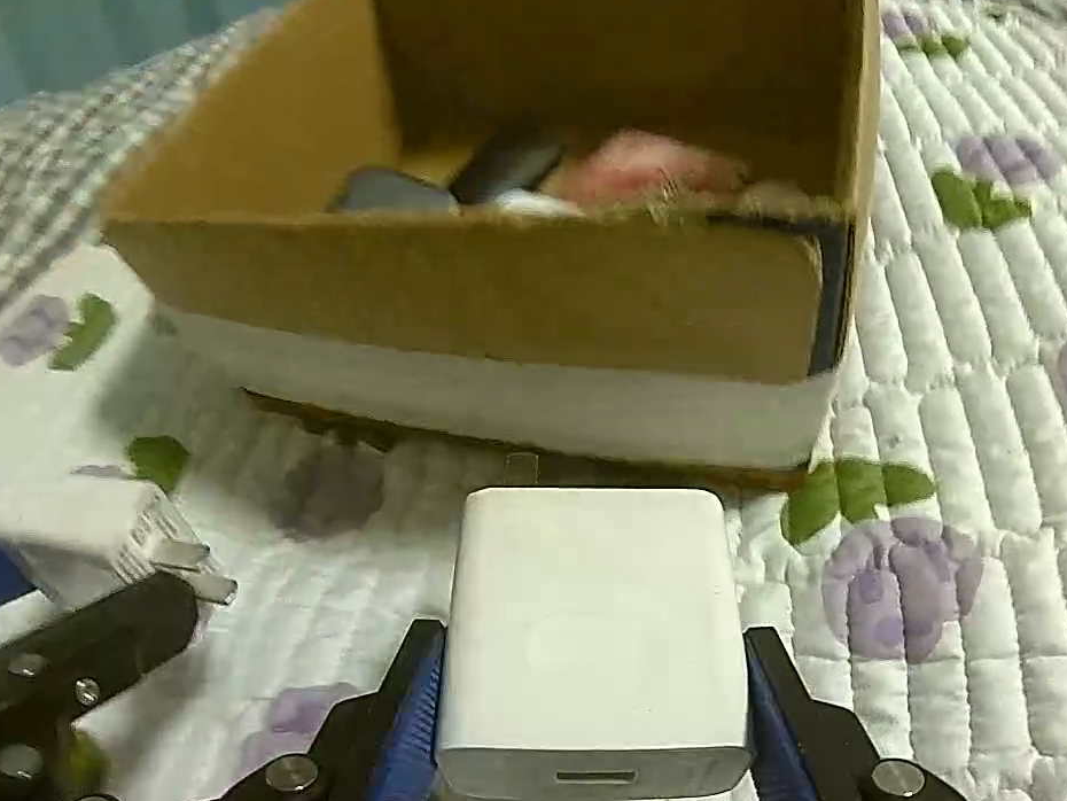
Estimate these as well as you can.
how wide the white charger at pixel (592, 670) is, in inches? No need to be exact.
2 inches
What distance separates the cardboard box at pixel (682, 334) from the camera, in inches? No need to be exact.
It's about 6 inches away.
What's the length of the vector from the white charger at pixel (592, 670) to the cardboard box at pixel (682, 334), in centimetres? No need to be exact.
About 8 centimetres apart.
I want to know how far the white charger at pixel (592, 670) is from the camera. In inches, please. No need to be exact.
Roughly 4 inches.
